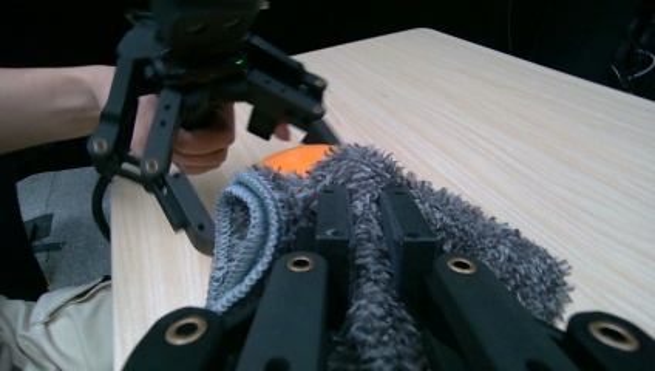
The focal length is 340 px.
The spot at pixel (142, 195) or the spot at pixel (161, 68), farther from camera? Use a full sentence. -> Between the spot at pixel (142, 195) and the spot at pixel (161, 68), the more distant from the lens is the spot at pixel (142, 195).
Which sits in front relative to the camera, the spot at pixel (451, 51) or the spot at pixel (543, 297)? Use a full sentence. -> Weighing the spot at pixel (451, 51) against the spot at pixel (543, 297) for camera distance, the nearer is the spot at pixel (543, 297).
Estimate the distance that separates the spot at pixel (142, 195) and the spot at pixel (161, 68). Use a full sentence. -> The direct distance between the spot at pixel (142, 195) and the spot at pixel (161, 68) works out to 19.1 cm.
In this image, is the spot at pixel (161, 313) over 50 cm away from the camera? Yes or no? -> No.
